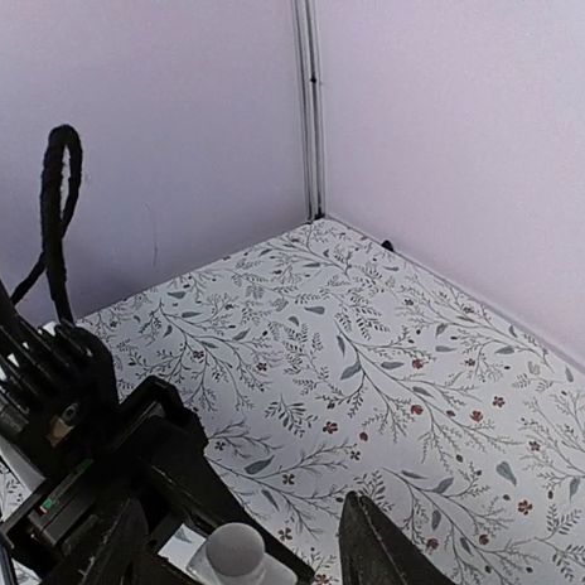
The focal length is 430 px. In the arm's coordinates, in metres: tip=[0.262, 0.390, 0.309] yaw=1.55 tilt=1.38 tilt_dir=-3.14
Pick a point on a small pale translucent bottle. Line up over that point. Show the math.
Small pale translucent bottle: pixel (233, 564)
Where the gripper would land: (255, 567)
Gap right in the image ≈ -0.006 m
Gap up in the image ≈ 0.002 m
Image right, in the arm's axes = (cos(yaw), sin(yaw)) = (cos(1.55), sin(1.55)) = (0.021, 1.000)
Image up, in the arm's axes = (-sin(yaw), cos(yaw)) = (-1.000, 0.021)
Move = gap right × image right + gap up × image up = -0.006 × (0.021, 1.000) + 0.002 × (-1.000, 0.021) = (-0.002, -0.006) m
Goal = tip + move = (0.262, 0.390) + (-0.002, -0.006) = (0.260, 0.384) m
Length of the move = √((-0.002)² + (-0.006)²) = 0.006 m
Already lined up (within 0.02 m)? 0.006 < 0.02, so yes
